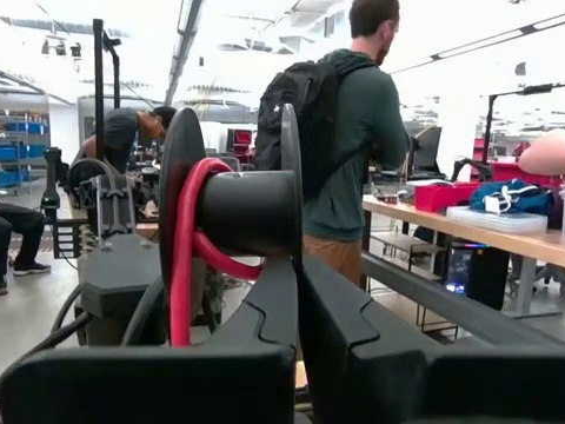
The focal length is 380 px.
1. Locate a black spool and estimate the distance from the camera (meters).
(233,212), 0.12 m
